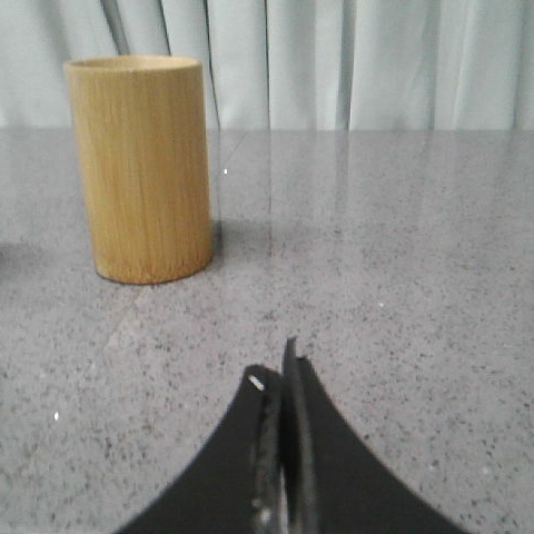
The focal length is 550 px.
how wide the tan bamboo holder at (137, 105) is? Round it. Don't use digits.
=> eight centimetres
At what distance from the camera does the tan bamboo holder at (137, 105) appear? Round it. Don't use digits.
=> thirty-one centimetres
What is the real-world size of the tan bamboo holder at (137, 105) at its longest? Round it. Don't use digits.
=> fifteen centimetres
